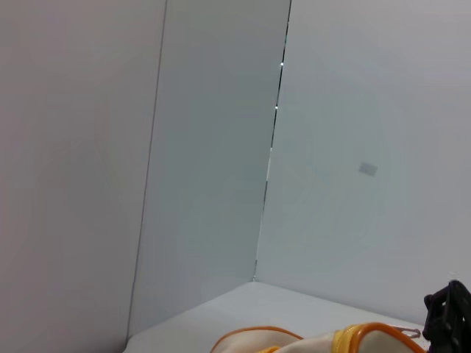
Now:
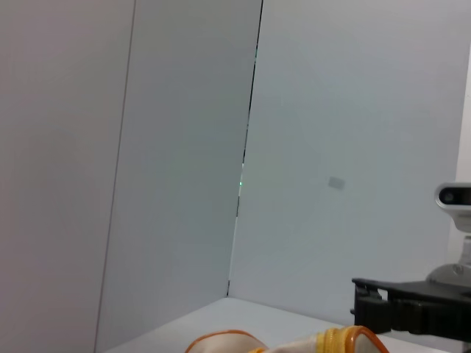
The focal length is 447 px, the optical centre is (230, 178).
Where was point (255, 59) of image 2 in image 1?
[285, 41]
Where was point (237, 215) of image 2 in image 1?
[264, 201]
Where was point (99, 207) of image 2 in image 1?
[133, 192]
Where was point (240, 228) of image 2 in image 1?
[267, 213]
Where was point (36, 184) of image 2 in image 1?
[74, 169]
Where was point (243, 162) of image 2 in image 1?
[271, 146]
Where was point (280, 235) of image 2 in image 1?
[308, 221]
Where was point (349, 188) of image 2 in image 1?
[381, 175]
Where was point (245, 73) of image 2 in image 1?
[275, 57]
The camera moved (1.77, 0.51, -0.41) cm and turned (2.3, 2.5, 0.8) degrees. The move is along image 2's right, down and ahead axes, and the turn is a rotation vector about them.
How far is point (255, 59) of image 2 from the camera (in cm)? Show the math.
In image 1: (285, 41)
Lens distortion: small
With the camera's turn undone = (285, 41) rotated by (-2.3, -2.5, -0.8) degrees = (263, 60)
Shift in x = 263 - 255 = 8 px, too small to triangulate
Estimated depth ~ 97.7 cm
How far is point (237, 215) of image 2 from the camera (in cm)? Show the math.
In image 1: (264, 201)
Lens distortion: small
With the camera's turn undone = (264, 201) rotated by (-2.3, -2.5, -0.8) degrees = (245, 219)
Shift in x = 245 - 237 = 8 px, too small to triangulate
Estimated depth ~ 95.7 cm
